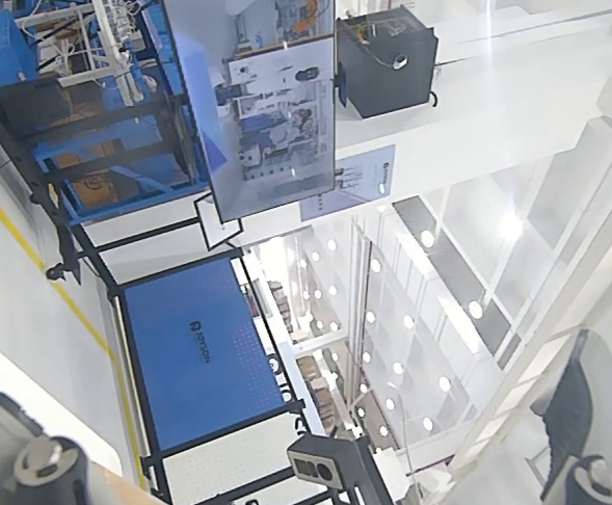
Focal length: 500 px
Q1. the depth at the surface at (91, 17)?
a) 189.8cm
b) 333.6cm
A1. b

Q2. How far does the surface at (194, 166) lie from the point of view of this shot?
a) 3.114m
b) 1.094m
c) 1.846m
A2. a

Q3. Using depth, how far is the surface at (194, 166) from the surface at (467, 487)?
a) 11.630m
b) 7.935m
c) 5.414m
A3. c

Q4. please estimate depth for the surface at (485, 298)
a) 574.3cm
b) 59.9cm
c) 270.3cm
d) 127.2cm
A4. a

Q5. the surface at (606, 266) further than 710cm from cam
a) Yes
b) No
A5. b

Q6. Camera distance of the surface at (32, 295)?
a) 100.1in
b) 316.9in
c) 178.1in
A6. a

